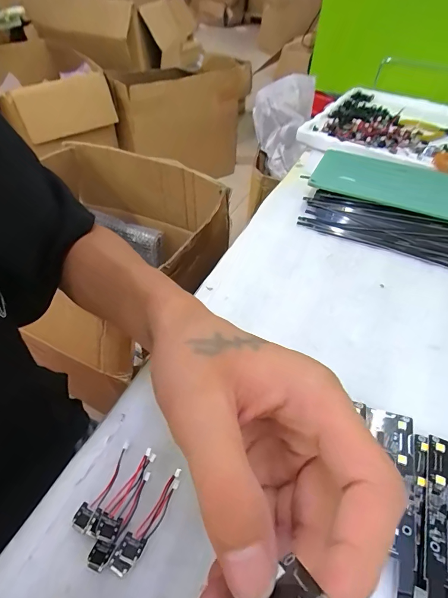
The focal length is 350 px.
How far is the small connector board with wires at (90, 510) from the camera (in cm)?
21.2
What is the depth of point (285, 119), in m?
0.62
